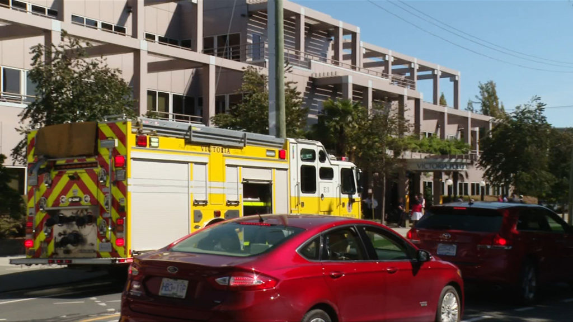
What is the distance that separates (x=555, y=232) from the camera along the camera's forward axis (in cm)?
1233

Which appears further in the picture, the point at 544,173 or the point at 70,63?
the point at 544,173

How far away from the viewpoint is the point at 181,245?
7.25 metres

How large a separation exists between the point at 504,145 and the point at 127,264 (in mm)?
31889

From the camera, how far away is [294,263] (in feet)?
21.6

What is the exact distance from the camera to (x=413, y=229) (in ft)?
39.7

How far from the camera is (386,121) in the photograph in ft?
114

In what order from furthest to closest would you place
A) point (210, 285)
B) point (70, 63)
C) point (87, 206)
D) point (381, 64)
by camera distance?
point (381, 64) → point (70, 63) → point (87, 206) → point (210, 285)

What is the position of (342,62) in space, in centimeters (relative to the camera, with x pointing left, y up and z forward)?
(-348, 611, 4350)

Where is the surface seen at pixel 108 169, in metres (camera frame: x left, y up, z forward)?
(3.03, -0.14, 11.99)

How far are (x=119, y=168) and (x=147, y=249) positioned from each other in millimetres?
1479

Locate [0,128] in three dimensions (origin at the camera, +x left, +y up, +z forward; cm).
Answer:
(1035, 119, 2548)

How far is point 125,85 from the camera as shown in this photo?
19453 mm

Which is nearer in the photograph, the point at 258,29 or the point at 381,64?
the point at 258,29

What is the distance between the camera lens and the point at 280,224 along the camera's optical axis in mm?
7254

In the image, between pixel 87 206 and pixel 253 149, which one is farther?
pixel 253 149

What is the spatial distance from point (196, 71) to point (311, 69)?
263 inches

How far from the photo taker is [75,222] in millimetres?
12383

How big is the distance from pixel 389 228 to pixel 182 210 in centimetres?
545

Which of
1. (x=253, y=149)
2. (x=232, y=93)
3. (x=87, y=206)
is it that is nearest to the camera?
(x=87, y=206)

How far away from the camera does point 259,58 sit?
38.8 metres

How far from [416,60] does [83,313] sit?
48593 mm

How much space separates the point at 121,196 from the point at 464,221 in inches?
227
